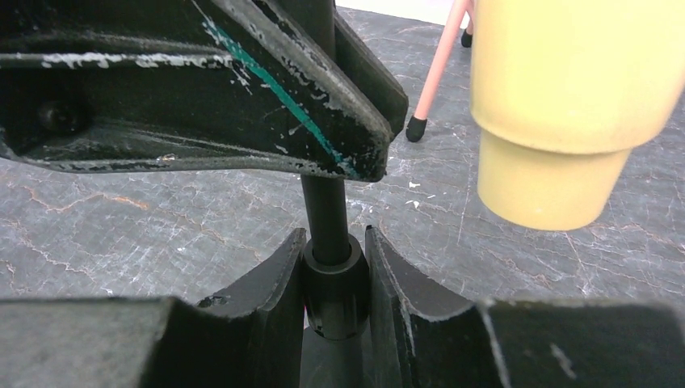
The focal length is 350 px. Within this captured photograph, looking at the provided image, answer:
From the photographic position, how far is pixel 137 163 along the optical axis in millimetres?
76

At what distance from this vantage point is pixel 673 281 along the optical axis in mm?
245

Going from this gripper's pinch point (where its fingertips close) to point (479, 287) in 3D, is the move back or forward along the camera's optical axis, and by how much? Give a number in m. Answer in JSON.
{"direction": "forward", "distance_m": 0.111}

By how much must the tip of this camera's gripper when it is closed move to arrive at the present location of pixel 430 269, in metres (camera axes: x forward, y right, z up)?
(0.126, 0.073, -0.042)

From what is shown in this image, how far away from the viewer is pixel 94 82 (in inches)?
2.95

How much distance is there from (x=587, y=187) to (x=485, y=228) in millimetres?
243

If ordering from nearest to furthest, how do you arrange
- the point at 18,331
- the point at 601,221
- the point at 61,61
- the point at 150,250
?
the point at 18,331 → the point at 61,61 → the point at 601,221 → the point at 150,250

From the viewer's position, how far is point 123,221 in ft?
1.168

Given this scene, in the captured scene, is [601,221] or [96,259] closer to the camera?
[601,221]

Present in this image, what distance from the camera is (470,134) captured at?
1.257 feet

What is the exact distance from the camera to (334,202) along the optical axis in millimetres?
96

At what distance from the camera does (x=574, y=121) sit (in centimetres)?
5.7

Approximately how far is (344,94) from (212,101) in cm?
2.8

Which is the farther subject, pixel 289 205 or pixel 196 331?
pixel 289 205

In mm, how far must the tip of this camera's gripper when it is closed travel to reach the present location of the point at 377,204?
184

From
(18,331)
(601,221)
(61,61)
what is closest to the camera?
(18,331)

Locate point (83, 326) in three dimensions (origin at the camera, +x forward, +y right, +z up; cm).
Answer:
(3.2, -2.4, -1.2)

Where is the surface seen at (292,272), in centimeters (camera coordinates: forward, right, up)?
(9.8, -1.3, -2.2)

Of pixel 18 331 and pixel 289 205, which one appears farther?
pixel 289 205

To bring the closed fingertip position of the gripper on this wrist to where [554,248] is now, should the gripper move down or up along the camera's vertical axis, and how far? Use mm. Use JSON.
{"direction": "down", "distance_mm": 25}

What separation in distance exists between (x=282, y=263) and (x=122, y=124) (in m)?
0.054

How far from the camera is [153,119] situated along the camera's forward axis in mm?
79

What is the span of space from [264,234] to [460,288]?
173mm

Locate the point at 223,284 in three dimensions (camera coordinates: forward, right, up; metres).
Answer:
(0.289, -0.098, -0.075)

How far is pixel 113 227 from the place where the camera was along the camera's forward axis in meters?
0.352

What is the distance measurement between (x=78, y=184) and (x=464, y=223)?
1.416ft
